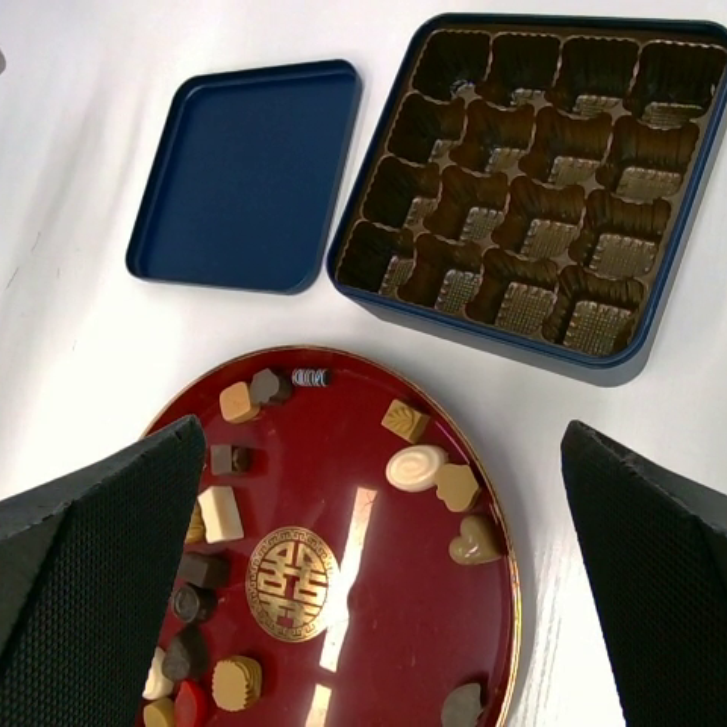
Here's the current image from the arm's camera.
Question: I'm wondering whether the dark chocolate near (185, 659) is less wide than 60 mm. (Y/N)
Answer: Y.

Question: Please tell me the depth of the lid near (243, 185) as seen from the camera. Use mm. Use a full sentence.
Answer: Seen from the camera, the lid near (243, 185) lies at a depth of 475 mm.

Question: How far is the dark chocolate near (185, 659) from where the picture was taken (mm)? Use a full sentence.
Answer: The picture puts the dark chocolate near (185, 659) at a depth of 380 mm.

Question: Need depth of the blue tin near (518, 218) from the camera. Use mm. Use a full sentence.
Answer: Looking through the camera, the blue tin near (518, 218) is about 343 mm away.

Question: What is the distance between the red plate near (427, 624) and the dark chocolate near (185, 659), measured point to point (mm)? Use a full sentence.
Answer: The vector from the red plate near (427, 624) to the dark chocolate near (185, 659) has a length of 165 mm.

